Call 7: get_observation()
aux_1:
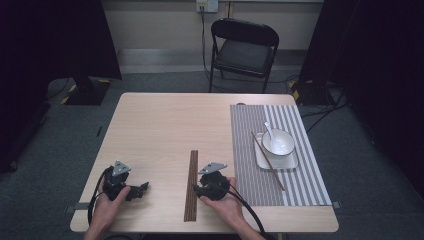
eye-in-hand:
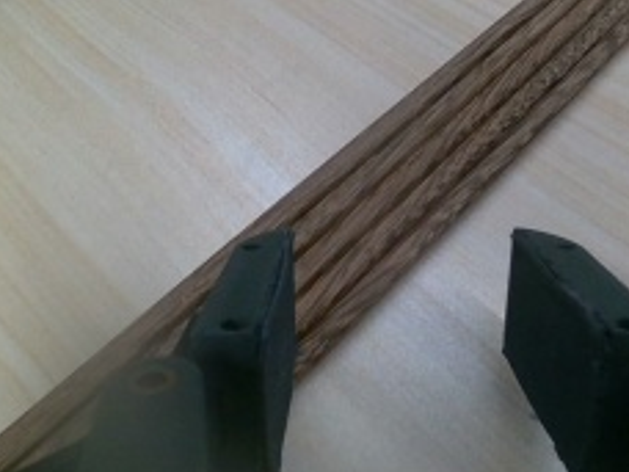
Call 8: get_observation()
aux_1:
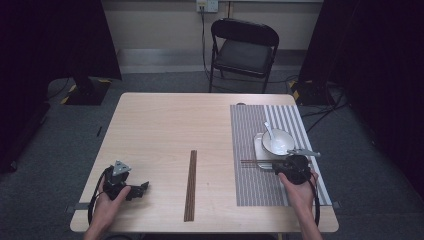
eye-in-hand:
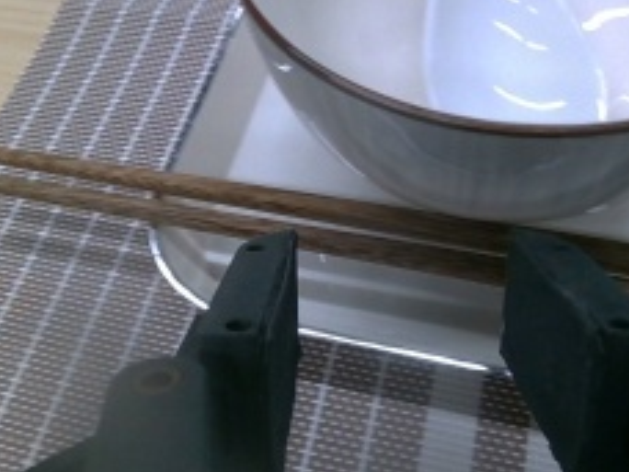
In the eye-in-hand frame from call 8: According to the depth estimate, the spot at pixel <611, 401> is 6.9 centimeters from the camera.
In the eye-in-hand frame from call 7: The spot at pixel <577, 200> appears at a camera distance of 12.9 centimeters.
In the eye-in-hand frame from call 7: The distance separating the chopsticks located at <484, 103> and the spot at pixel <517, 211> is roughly 2.7 centimeters.
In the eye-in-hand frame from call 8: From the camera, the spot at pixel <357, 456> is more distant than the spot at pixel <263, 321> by 5.7 centimeters.
